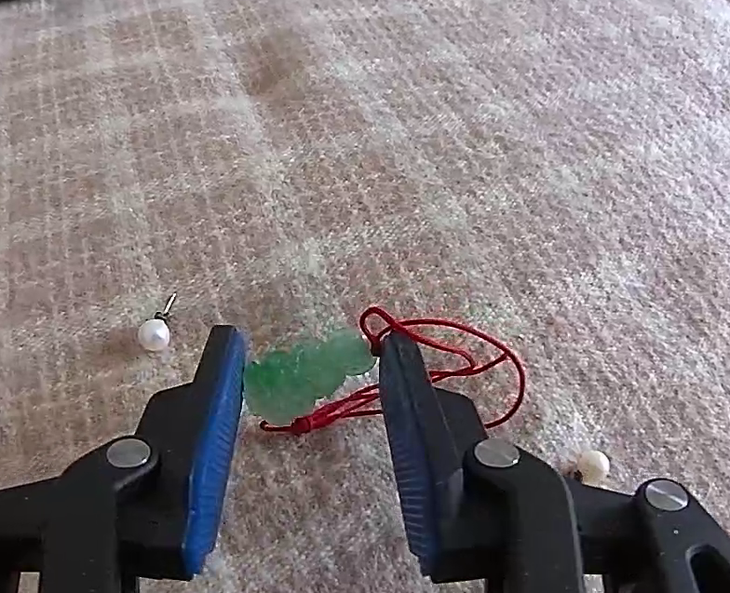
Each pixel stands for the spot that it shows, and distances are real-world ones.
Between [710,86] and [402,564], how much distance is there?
26.1 centimetres

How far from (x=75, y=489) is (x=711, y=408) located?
0.168 metres

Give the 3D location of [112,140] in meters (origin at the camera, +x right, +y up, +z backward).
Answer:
(-0.092, 0.055, -0.190)

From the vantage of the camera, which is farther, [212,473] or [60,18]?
[60,18]

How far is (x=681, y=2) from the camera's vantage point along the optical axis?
288 millimetres

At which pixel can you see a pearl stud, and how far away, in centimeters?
(155, 336), 15.1 centimeters

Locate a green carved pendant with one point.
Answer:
(306,381)

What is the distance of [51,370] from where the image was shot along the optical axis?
5.62 inches

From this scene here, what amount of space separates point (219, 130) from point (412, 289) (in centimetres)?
9.2

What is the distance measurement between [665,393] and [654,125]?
0.123 metres

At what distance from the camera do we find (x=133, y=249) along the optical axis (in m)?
0.165

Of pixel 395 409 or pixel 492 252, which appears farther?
pixel 492 252

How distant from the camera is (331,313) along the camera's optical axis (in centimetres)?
16.1

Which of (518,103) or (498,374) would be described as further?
(518,103)

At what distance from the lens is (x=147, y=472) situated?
7.6 cm

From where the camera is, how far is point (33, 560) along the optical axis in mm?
67

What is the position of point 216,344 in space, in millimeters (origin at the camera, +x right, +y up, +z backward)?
(-30, -10, -113)

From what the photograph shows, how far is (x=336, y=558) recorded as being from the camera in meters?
0.127

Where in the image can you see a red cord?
[479, 357]

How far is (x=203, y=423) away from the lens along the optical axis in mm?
90
